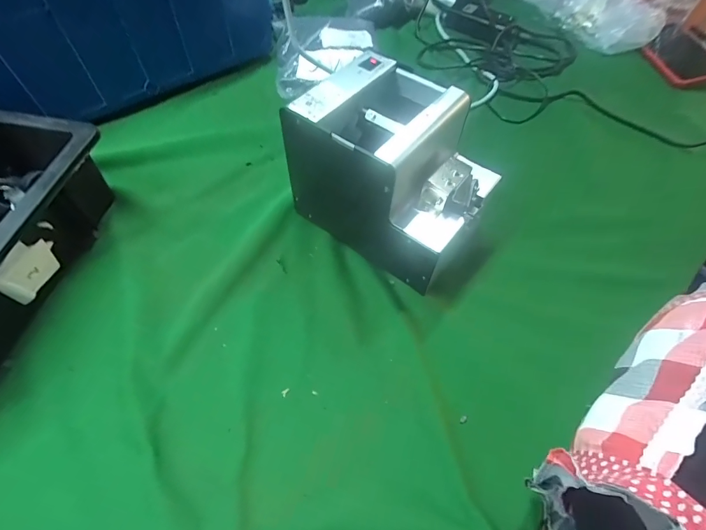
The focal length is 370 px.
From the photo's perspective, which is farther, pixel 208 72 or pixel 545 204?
pixel 208 72

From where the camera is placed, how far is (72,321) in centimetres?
36.1

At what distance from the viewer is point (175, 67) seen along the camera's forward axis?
533mm

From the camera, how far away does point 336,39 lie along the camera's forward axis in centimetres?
63.3

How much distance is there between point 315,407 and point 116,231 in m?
0.303

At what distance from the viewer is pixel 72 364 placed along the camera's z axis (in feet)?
1.112

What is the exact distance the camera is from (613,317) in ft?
1.238

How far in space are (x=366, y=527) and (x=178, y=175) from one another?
0.437 meters

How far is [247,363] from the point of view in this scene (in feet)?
1.136

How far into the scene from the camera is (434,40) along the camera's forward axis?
2.251 ft

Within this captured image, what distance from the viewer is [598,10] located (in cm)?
71.3

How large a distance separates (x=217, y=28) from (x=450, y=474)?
2.059 ft

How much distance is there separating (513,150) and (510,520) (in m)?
0.451

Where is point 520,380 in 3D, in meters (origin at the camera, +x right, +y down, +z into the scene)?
(0.154, 0.107, 0.344)

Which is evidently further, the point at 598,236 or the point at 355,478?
the point at 598,236

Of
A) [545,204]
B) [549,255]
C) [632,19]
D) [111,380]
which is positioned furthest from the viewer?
[632,19]

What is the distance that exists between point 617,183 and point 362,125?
389 mm

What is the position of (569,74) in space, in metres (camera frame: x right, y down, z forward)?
(0.363, -0.319, 0.625)

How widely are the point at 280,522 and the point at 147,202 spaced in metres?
0.372

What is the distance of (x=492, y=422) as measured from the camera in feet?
1.053

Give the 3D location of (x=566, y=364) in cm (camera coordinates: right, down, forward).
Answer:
(20.2, 9.4, 35.1)

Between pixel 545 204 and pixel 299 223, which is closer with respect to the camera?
pixel 299 223

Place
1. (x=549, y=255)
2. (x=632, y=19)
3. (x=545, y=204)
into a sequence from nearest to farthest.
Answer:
(x=549, y=255) → (x=545, y=204) → (x=632, y=19)
